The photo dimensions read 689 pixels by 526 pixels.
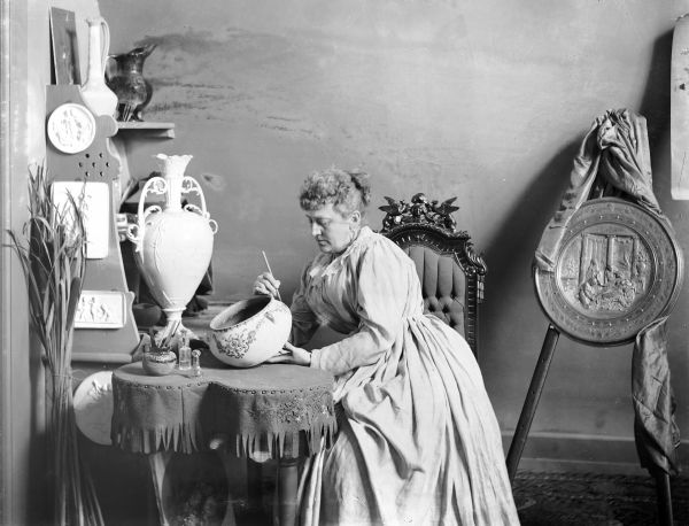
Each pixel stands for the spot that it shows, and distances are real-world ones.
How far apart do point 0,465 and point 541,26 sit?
2.91 m

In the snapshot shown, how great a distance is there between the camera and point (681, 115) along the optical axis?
149 inches

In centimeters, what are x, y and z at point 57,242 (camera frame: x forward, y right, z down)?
(310, -103, -7)

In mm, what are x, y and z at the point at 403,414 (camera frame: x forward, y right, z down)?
(2902, 199, 507)

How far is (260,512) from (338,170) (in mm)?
1253

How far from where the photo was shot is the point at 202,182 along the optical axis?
4059 millimetres

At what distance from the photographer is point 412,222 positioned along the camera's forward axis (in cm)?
370

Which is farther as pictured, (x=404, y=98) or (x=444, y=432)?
(x=404, y=98)

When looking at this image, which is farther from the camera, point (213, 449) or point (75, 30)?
point (75, 30)

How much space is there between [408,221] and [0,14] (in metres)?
1.77

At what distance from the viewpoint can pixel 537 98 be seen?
3.97 m

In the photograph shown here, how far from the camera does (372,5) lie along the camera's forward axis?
3.98m

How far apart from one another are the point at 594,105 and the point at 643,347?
1.16 m

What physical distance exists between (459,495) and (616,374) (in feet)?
4.87

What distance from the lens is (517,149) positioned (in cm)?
401

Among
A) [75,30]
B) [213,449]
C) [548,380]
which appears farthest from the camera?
[548,380]

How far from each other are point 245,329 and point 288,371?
0.67 feet

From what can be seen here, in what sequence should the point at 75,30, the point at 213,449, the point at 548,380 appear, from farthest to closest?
the point at 548,380 > the point at 75,30 > the point at 213,449

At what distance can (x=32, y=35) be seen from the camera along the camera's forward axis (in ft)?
10.3

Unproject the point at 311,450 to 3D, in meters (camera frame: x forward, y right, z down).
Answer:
(2.63, -0.10, 0.57)

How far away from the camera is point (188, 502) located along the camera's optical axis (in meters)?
2.91

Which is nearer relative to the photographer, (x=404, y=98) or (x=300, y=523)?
(x=300, y=523)

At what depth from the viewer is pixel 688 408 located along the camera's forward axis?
12.9 feet
